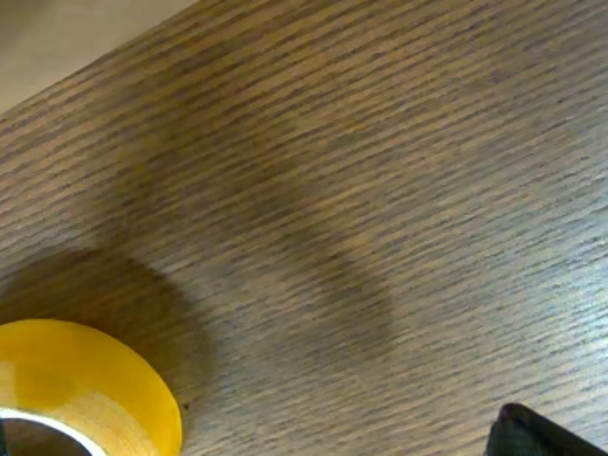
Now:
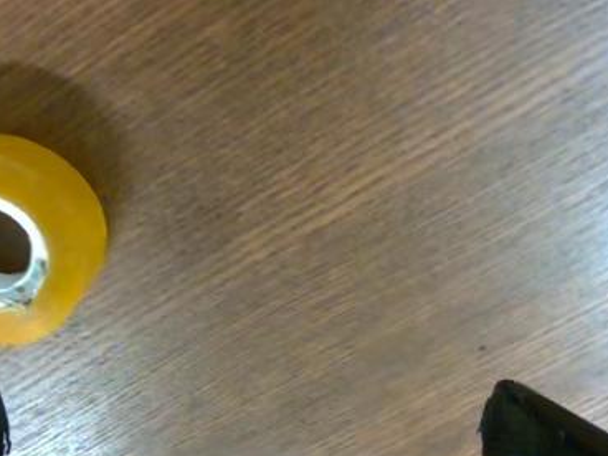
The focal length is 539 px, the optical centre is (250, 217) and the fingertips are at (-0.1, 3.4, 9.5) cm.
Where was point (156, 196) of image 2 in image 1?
[248, 412]
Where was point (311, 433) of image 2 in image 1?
out of view
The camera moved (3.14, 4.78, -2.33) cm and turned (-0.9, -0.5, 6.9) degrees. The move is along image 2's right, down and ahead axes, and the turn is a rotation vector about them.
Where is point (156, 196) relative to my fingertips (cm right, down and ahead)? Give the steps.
In image 1: (248, 412)
Lens distortion: small
Without the rotation = (248, 412) rotated by (0.9, 0.5, -6.9) degrees = (275, 401)
Parallax in y = 401 − 196 = 205 px
Pixels from centre = 401 − 217 = 184 px
Depth = (focal length × move down − pixels from centre × move ahead) ÷ parallax = (539 × 4.78 − 184 × (-2.33)) ÷ 205 = (2576.42 − (-428.72)) ÷ 205 = 3005.14 ÷ 205 = 14.7 cm
Right of the camera = (x − centre x) × depth ÷ focal length = (156 − 250) × 14.7 ÷ 539 = -2.6 cm
Down from the camera = (y − centre y) × depth ÷ focal length = (196 − 217) × 14.7 ÷ 539 = -0.6 cm
From the fingertips = (right, down, depth) − fingertips = (-2.6, -0.6, 14.7) − (-0.1, 3.4, 9.5) = (-2.5, -4.0, 5.2) cm
If I closed now, would that point be between the fingertips? no
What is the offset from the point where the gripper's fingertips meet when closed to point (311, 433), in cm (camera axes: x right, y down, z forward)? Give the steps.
In image 1: out of view, so can't triangulate
Estimated depth ≈ 16.7 cm
Right of the camera = (x − centre x) × depth ÷ focal length = (311 − 250) × 16.7 ÷ 539 = 1.9 cm
Down from the camera = (y − centre y) × depth ÷ focal length = (433 − 217) × 16.7 ÷ 539 = 6.7 cm
From the fingertips = (right, down, depth) − fingertips = (1.9, 6.7, 16.7) − (-0.1, 3.4, 9.5) = (2.0, 3.3, 7.2) cm
If I closed now, would that point be between the fingertips? no
